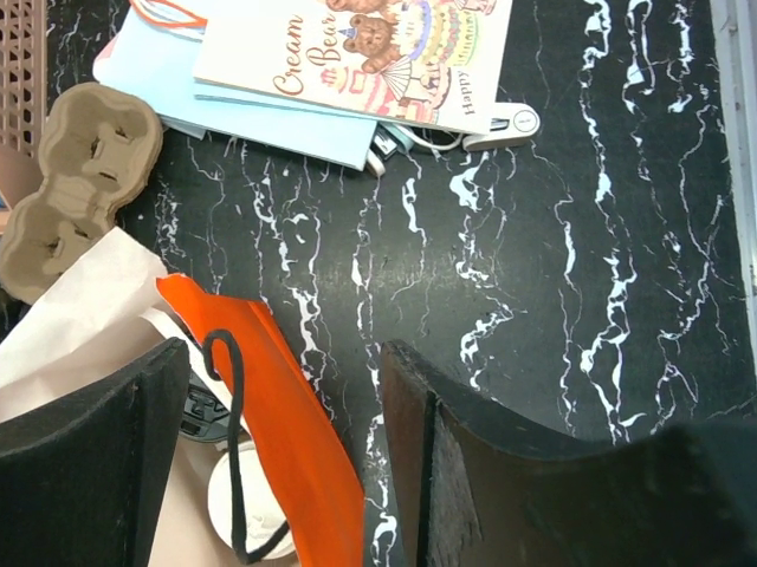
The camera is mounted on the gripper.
In the photo, the orange bag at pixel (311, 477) is found to the right of the gripper.
The forward offset of the orange bag from the gripper's fingertips along the approach axis is 0.023 m.
